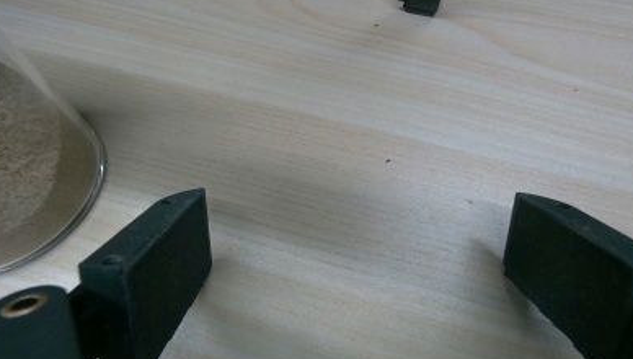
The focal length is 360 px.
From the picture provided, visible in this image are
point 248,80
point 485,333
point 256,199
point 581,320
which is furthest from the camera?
point 248,80

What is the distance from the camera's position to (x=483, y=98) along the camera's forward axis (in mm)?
130

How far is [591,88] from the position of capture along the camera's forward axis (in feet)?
0.432

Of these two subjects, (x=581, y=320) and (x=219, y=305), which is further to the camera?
(x=219, y=305)

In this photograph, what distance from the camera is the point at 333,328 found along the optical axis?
92 millimetres

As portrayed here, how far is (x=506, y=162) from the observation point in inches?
4.58

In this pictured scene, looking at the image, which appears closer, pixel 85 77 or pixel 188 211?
pixel 188 211

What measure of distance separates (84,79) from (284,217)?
0.327 feet

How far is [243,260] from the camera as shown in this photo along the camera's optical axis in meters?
0.102

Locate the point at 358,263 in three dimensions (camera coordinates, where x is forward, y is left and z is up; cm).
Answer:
(10.1, -1.2, -2.4)

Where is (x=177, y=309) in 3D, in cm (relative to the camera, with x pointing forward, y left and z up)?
(7.2, 2.8, -2.7)

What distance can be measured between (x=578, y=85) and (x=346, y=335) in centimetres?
12.6

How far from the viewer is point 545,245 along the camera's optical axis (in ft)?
0.244

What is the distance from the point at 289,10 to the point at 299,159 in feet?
0.256

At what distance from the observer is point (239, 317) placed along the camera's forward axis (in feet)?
0.309

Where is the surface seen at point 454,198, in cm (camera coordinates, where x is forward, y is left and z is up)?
(11.0, -4.3, -0.6)

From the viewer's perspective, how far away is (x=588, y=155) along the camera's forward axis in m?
0.117

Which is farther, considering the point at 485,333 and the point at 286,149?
the point at 286,149

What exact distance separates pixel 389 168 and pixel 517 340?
0.060 meters

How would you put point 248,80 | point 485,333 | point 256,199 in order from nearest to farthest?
point 485,333, point 256,199, point 248,80

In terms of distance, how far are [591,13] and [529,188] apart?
0.101m

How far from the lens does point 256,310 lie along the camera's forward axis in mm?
95

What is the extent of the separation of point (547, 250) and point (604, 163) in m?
0.066
